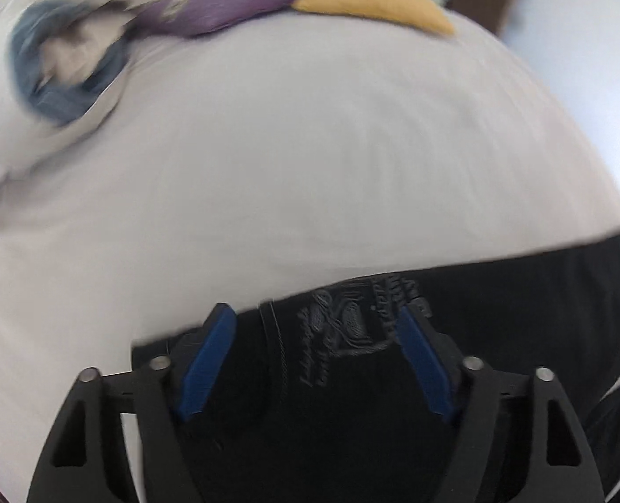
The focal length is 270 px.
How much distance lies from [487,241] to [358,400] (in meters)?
0.213

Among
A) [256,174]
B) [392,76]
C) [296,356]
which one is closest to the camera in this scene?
[296,356]

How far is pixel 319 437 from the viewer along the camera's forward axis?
0.526 feet

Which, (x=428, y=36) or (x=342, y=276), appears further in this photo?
(x=428, y=36)

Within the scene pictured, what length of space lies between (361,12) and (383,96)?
432 millimetres

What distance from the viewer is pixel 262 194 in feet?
0.883

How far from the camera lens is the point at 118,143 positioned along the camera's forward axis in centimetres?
31.0

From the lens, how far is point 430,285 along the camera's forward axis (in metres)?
0.224

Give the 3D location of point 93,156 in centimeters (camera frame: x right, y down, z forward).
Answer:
(-33.3, -14.1, 30.0)

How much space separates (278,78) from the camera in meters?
0.369

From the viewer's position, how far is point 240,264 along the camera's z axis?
23.6 cm

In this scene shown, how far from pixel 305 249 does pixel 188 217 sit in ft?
0.406

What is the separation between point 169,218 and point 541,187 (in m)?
0.504

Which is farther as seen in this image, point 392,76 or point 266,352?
point 392,76

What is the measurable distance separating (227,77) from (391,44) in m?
0.377

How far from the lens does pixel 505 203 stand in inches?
10.89

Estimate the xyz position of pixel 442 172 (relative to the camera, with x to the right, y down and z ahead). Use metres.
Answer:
(0.159, -0.095, 0.291)

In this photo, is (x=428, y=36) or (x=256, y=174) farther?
(x=428, y=36)

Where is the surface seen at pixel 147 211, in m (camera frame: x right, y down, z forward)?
(-0.179, -0.042, 0.259)

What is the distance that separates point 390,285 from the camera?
0.220 m

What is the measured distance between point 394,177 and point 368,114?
4.60 inches

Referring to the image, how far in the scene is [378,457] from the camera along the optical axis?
0.513ft

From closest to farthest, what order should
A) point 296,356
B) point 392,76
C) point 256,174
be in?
point 296,356
point 256,174
point 392,76
